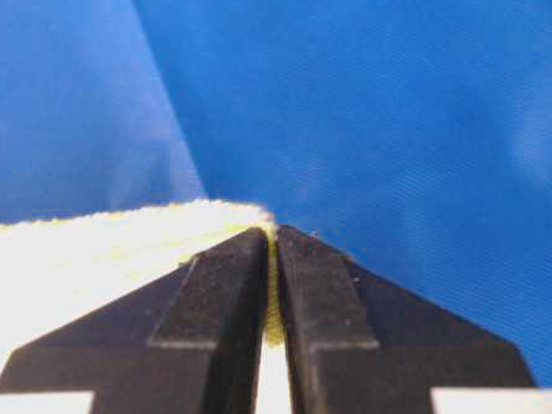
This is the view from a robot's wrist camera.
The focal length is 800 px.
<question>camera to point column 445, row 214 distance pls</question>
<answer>It's about 26.5 cm away.</answer>
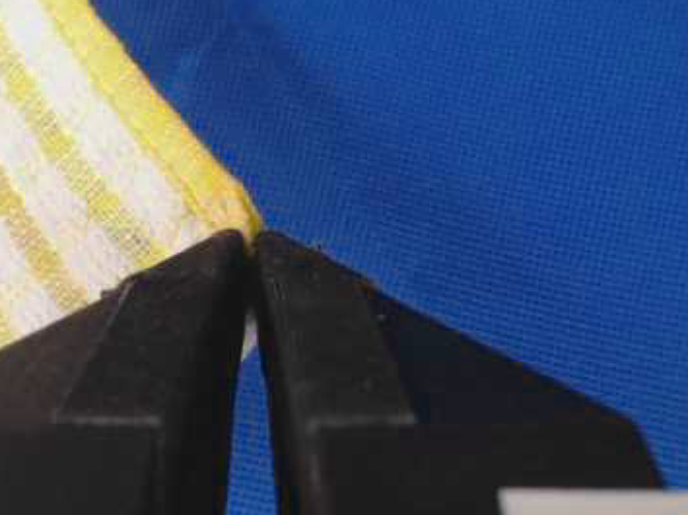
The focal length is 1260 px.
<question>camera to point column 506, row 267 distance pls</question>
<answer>It's about 23.2 cm away.</answer>
